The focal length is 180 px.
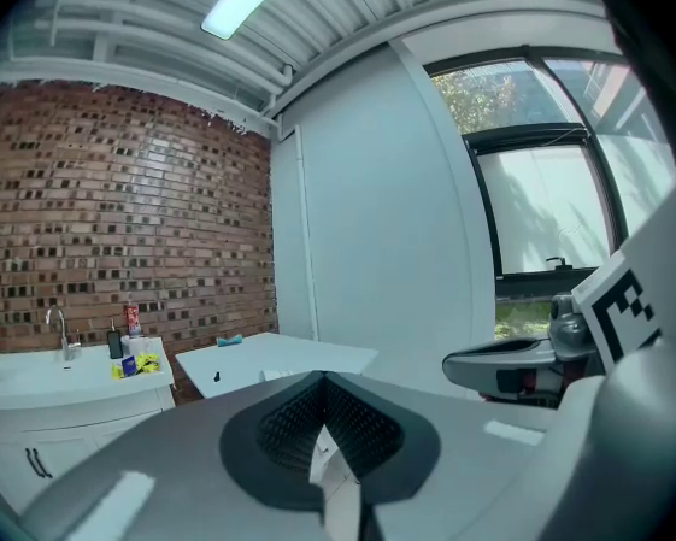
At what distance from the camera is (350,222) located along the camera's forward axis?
1021 mm

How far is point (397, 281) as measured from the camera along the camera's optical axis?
2.867ft

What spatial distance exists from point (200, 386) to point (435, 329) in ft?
3.123

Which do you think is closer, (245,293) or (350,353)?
(350,353)

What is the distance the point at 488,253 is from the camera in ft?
2.128

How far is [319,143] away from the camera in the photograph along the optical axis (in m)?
1.148

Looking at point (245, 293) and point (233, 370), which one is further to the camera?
point (245, 293)

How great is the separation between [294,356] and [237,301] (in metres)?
0.646

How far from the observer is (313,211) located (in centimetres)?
116.7

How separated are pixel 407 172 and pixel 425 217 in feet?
0.827

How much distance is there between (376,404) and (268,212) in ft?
5.106

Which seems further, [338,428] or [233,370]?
[233,370]

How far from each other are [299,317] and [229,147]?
1421 mm

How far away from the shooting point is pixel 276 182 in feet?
4.605

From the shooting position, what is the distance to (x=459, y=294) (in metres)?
0.716

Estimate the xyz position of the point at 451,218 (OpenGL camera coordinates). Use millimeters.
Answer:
(504, 233, -739)

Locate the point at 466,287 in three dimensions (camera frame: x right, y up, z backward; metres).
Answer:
(0.554, -0.066, -0.701)

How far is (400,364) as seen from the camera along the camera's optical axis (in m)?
0.843

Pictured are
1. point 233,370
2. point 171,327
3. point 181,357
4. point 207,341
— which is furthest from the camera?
point 207,341

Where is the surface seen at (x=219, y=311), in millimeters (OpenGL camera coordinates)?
(-743, -255, -991)

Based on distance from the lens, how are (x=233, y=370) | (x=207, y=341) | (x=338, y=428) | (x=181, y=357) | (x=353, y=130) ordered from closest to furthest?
1. (x=338, y=428)
2. (x=233, y=370)
3. (x=181, y=357)
4. (x=207, y=341)
5. (x=353, y=130)

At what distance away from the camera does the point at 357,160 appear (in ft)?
3.263

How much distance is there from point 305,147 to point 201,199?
83.0 centimetres
